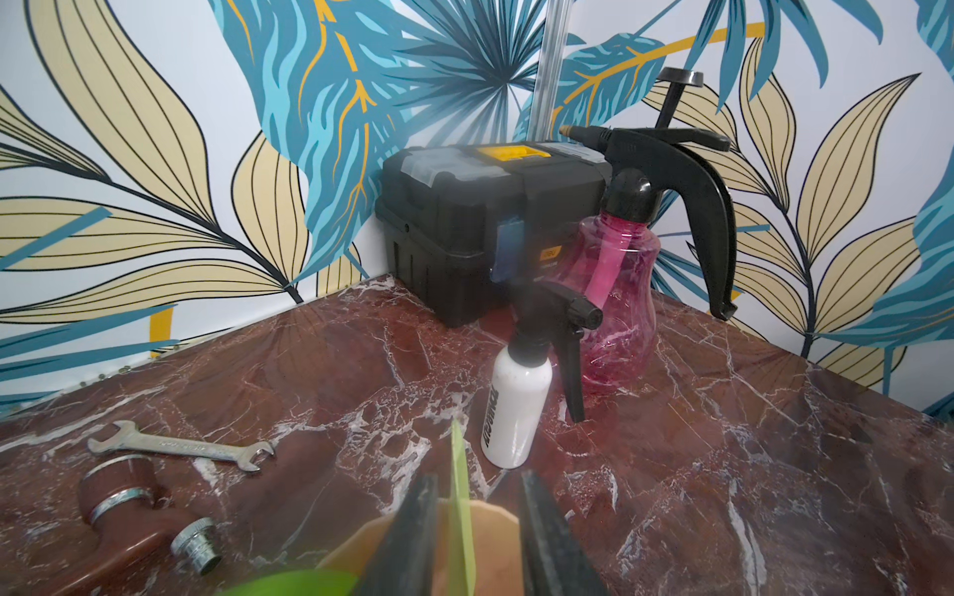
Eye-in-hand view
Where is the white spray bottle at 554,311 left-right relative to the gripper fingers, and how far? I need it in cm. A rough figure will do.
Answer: right by 5
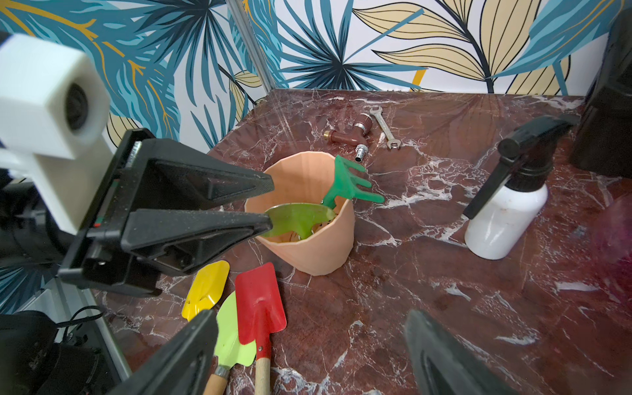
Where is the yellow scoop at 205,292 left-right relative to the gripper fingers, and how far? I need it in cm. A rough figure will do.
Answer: left by 16
